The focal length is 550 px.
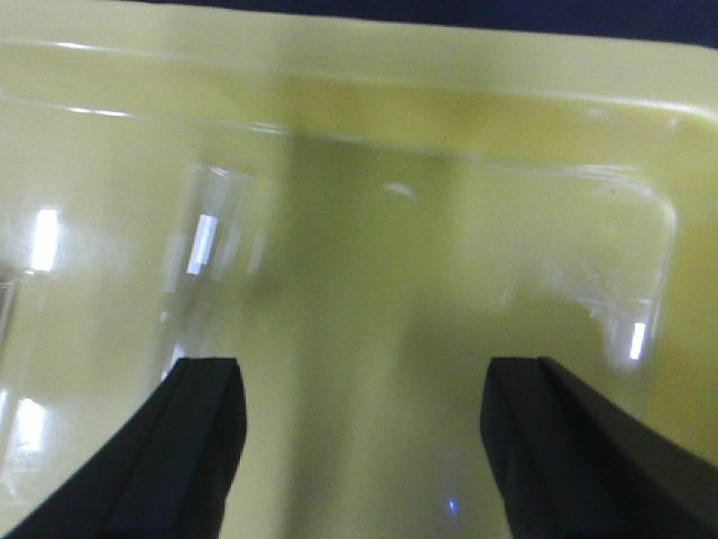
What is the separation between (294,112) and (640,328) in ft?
0.366

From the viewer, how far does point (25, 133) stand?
0.191 m

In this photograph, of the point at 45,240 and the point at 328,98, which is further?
the point at 45,240

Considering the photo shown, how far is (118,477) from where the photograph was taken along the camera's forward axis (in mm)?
77

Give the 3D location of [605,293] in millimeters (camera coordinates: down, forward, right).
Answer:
(12, 154, 68)

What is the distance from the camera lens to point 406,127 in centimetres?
15.0

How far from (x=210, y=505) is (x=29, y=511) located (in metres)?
0.152

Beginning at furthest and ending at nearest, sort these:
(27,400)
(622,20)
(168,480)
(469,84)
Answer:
(27,400) → (622,20) → (469,84) → (168,480)

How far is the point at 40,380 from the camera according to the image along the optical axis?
0.635 feet

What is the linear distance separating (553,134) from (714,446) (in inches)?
3.14

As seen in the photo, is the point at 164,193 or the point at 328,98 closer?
the point at 328,98

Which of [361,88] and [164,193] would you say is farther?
[164,193]

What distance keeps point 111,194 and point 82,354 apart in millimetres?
55

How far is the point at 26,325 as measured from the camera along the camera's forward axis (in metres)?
0.195

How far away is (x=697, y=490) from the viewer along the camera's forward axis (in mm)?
67

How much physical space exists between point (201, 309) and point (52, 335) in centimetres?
5.6

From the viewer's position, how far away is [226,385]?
102mm

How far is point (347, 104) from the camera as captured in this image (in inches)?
5.73

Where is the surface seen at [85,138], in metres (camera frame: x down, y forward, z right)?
(-0.038, 0.187, -0.091)

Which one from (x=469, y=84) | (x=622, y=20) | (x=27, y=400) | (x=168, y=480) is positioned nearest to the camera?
(x=168, y=480)

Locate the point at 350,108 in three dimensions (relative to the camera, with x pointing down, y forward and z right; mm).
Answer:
(-38, 146, -2)

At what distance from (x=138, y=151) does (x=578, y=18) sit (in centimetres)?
13.9

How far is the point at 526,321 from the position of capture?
6.29 inches
